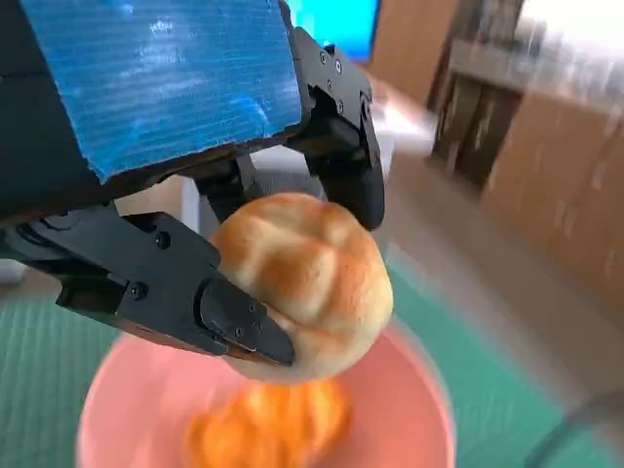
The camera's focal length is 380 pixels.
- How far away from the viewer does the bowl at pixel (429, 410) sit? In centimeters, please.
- 21.9 centimeters.
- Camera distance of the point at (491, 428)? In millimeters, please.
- Estimated at 326 millimeters.
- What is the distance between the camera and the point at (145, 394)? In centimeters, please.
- Maybe 22.4 centimeters.
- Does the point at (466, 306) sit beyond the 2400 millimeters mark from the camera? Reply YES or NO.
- NO
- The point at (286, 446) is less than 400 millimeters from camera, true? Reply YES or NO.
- YES
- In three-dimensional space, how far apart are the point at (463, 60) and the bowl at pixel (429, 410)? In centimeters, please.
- I get 312.8 centimeters.
